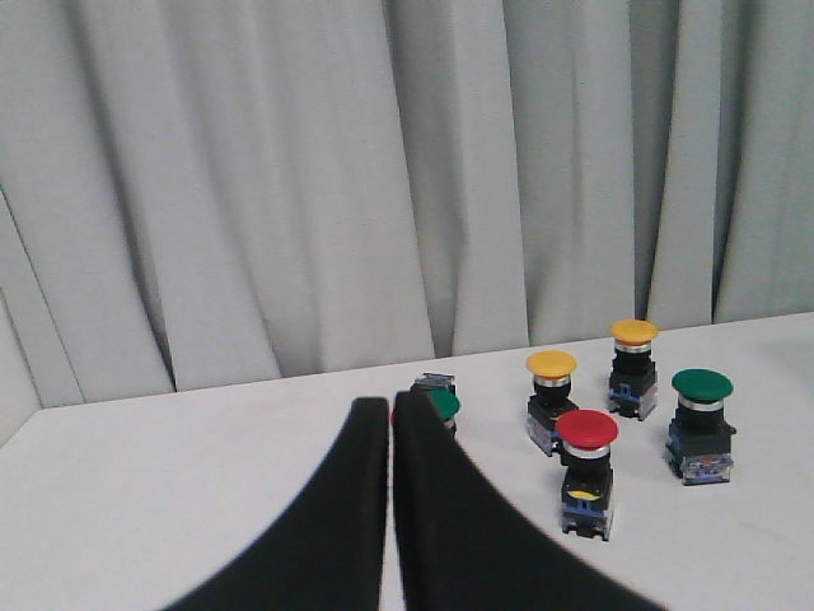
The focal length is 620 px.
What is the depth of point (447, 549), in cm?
6.8
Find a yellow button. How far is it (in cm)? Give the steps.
Position in the image: (550, 364)
Edge pixels: (527, 364), (576, 364)
Span in the image = 576 - 527 = 49 px
True span ≈ 3.8 cm
Depth = focal length * true span / span in the image = 620 * 3.8 / 49 = 48.1 cm
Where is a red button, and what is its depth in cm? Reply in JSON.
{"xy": [585, 432], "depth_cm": 39.8}
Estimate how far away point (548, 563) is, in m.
0.065
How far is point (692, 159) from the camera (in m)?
0.615
